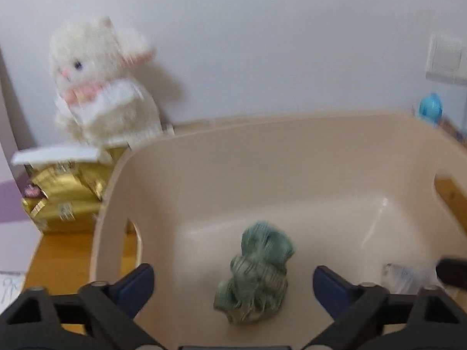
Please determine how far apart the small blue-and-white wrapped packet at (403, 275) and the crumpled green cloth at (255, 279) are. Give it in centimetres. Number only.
14.2
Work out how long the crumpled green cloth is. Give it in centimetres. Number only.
8.6
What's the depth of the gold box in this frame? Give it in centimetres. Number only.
30.1
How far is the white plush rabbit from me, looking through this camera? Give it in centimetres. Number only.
32.5
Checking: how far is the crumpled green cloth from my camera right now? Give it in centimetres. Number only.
20.9
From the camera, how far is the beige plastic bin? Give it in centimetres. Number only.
27.2
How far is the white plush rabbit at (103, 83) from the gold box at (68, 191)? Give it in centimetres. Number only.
14.6
